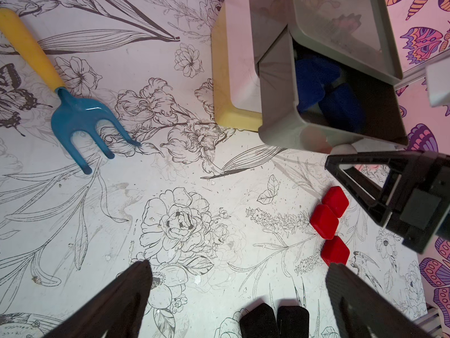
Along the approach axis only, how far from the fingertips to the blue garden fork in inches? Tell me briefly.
The blue garden fork: 7.8 inches.

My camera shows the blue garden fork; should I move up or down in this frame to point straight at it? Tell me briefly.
Move the hand up.

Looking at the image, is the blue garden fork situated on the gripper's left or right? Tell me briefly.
I'm going with left.

